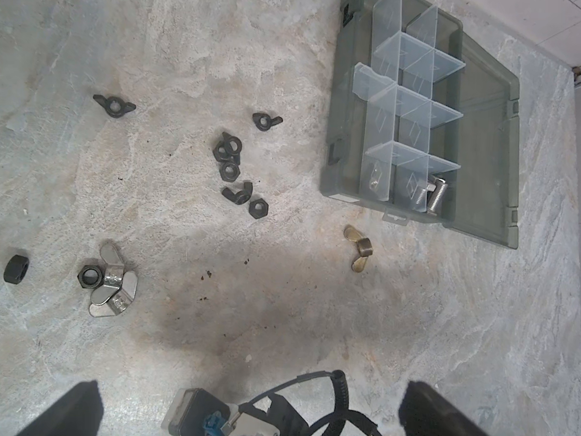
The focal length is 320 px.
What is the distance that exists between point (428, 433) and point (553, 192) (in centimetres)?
82.5

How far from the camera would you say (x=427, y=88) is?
52.6 centimetres

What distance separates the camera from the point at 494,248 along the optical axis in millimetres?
620

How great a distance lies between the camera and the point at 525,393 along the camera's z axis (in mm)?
630

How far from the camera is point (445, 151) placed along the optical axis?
55.6 centimetres

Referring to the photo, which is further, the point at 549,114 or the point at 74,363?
the point at 549,114

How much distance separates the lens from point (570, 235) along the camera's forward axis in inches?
29.64

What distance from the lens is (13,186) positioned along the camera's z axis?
0.27m

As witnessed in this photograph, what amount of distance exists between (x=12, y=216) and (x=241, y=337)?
0.26m

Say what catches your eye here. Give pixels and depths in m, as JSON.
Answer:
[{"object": "screws", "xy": [437, 192], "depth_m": 0.518}]

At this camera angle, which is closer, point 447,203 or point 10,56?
point 10,56

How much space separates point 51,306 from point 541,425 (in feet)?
2.65

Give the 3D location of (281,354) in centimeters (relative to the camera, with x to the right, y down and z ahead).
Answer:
(-1.4, 15.4, 39.6)

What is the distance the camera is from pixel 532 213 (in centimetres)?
68.9

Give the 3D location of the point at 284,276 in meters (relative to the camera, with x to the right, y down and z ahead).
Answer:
(-0.011, 0.068, 0.405)

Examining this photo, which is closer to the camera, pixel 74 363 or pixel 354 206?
pixel 74 363

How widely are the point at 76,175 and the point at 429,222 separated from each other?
1.585 feet

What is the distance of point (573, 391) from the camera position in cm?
70.6
